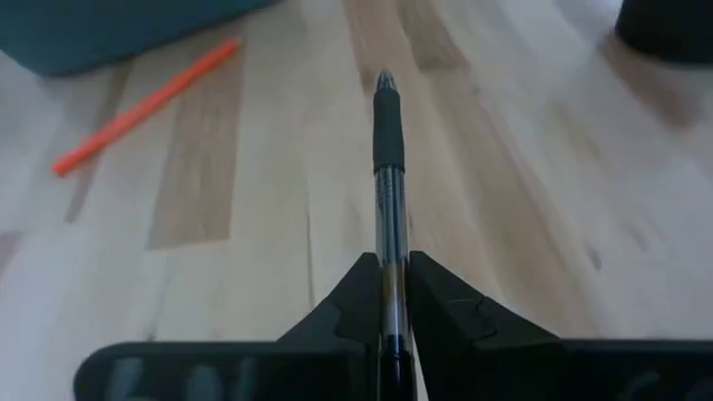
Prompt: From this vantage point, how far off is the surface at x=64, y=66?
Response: 27.6 centimetres.

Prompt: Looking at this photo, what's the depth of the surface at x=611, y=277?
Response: 17.0 centimetres.

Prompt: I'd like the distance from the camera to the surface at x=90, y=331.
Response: 17.1 centimetres.

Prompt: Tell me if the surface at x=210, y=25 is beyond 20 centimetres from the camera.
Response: Yes.

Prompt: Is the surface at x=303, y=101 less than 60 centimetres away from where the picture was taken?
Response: Yes.

